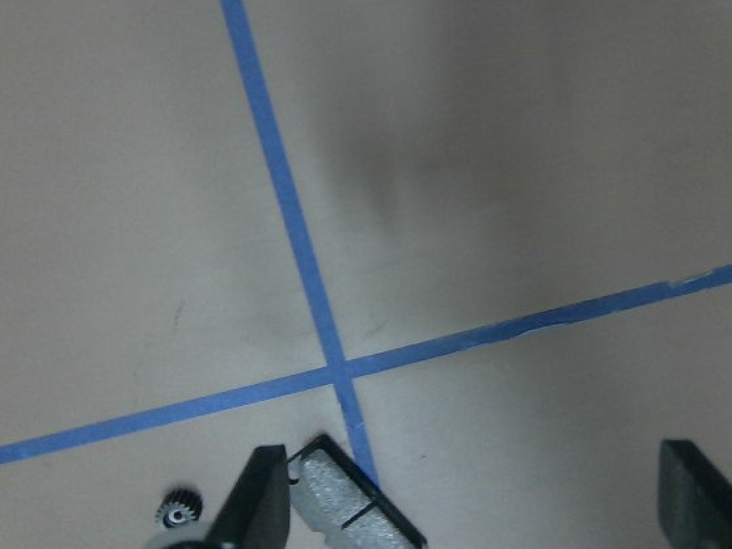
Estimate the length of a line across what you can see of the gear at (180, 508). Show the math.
True span ~ 2.2 cm
Edge pixels: (159, 508), (202, 508)
Span in pixels = 202 - 159 = 43 px
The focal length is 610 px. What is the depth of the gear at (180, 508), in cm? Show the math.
Distance = focal length * true span / span in pixels = 610 * 2.2 / 43 = 31.2 cm
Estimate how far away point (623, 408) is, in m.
0.328
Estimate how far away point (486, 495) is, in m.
0.334
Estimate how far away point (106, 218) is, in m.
0.295
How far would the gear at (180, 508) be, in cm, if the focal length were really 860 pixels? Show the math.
Distance = focal length * true span / span in pixels = 860 * 2.2 / 43 = 44.0 cm
